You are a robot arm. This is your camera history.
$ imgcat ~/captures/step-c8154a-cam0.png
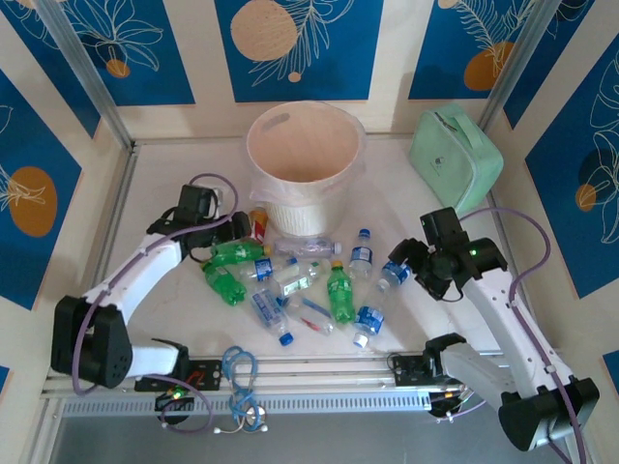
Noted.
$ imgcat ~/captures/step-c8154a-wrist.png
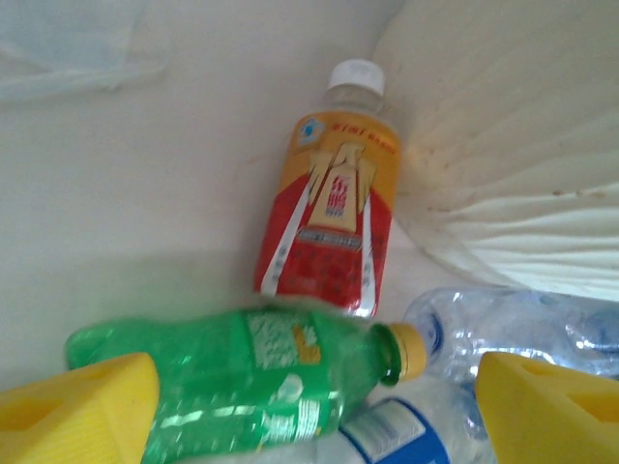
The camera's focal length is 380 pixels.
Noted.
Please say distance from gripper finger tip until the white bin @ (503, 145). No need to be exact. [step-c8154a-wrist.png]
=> The white bin @ (503, 145) is located 113mm from the end effector's fingertips.
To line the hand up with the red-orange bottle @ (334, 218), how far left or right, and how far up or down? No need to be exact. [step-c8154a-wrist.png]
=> Getting the TCP in line with the red-orange bottle @ (334, 218) takes 8mm right and 5mm up.
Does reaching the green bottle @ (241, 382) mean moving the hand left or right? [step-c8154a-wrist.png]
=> To reach the green bottle @ (241, 382), the hand has to go left.
